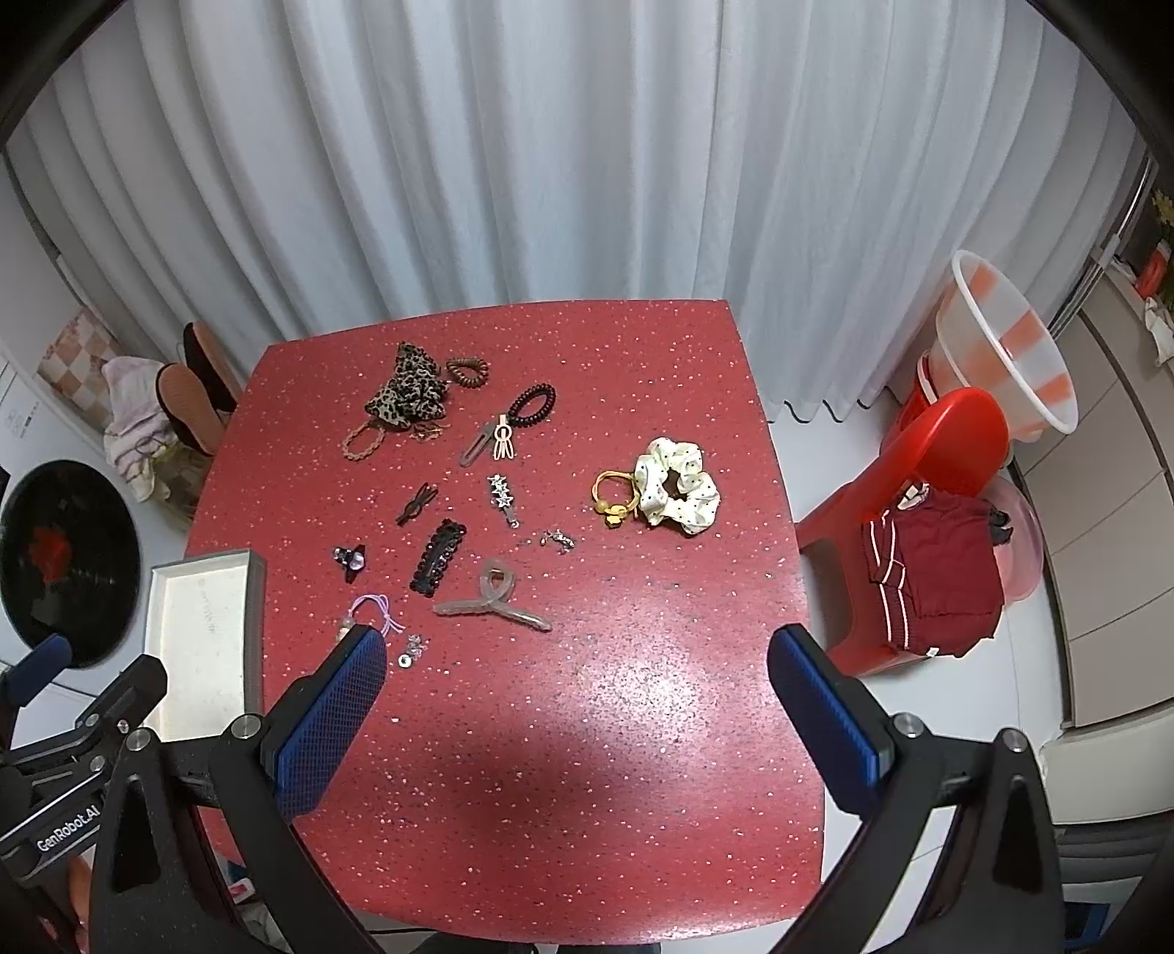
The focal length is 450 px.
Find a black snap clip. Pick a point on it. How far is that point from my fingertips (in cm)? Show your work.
Where the fingertips would meet: pixel (578, 626), depth ≈ 12.9 cm
Black snap clip: pixel (439, 556), depth ≈ 42.7 cm
Ahead = object depth − fingertip depth = 42.7 − 12.9 = 29.8 cm
Right of the fingertips ≈ -13.4 cm
Down from the fingertips ≈ 1.7 cm
Total distance = √(ahead² + right² + down²) = √(29.8² + (-13.4)² + 1.7²) = 32.7 cm
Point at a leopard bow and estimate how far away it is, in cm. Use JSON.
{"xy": [408, 391], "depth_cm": 49.2}
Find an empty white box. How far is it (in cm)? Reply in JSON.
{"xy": [202, 632], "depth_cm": 39.3}
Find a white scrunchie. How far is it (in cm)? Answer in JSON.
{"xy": [679, 485], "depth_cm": 42.8}
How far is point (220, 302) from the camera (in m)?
0.713
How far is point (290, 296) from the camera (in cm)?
73.1
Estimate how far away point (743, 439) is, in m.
0.483
